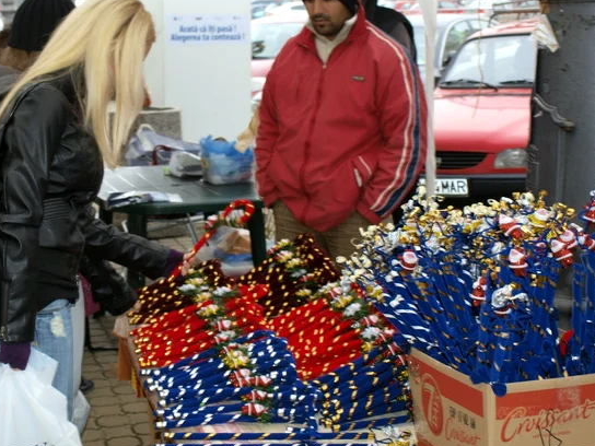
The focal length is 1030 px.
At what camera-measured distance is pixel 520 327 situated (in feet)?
7.25

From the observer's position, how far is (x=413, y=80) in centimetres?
429

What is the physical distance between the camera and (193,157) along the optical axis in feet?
20.0

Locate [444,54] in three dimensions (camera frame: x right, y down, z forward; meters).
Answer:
(1.75, -2.01, 12.37)

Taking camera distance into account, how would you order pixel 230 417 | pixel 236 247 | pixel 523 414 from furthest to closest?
pixel 236 247 > pixel 230 417 > pixel 523 414

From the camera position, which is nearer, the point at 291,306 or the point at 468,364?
the point at 468,364

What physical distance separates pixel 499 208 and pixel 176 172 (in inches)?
155

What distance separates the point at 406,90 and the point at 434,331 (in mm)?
1973

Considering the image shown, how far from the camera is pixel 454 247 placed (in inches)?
94.3

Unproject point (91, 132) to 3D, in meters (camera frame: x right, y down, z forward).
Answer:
(-0.58, -0.25, 2.90)

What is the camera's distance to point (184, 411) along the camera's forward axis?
272cm

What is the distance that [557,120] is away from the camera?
3660 mm

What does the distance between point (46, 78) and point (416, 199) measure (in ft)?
3.51

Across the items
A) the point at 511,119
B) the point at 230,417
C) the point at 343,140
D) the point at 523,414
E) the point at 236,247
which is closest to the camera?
the point at 523,414

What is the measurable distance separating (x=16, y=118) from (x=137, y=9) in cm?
50

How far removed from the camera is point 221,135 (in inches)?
406

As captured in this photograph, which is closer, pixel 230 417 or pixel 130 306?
pixel 230 417

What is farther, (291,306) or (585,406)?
(291,306)

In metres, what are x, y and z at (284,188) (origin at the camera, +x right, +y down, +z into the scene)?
(-0.05, -0.15, 4.36)

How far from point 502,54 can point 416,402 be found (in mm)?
6619

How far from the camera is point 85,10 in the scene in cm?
292

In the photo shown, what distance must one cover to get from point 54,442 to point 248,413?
0.51 m

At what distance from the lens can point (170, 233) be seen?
8559 millimetres
